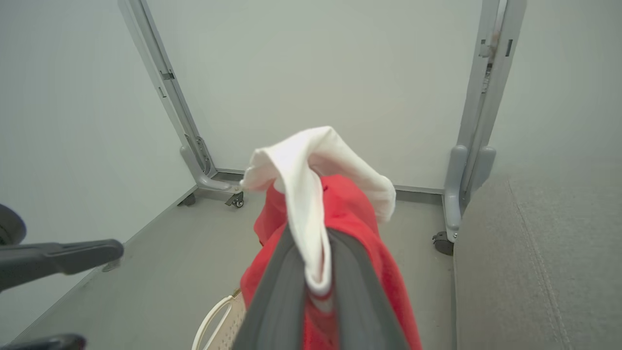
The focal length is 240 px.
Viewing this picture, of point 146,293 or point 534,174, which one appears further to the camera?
point 146,293

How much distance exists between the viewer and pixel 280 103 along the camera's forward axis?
2.598ft

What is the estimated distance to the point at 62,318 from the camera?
64.9 centimetres

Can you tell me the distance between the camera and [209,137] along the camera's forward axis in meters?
1.00

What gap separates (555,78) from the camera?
503 mm

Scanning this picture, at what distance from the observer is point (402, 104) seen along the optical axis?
65.8 centimetres

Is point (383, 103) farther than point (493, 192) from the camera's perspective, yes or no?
Yes

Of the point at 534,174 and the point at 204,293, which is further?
the point at 204,293

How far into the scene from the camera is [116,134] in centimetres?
69.7

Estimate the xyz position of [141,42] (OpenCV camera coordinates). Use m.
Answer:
(-0.527, -0.415, 0.728)

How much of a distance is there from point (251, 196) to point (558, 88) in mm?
986

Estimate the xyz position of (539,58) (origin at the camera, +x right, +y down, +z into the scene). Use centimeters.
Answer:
(50.4, -25.3, 49.5)

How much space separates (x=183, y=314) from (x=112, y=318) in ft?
0.72

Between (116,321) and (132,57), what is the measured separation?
0.77m

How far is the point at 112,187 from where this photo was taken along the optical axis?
0.70 meters

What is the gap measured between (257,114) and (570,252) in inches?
32.36

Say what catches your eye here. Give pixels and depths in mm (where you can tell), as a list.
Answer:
- red garment (354, 219)
- seat (534, 272): 254 mm

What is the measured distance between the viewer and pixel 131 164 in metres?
0.75
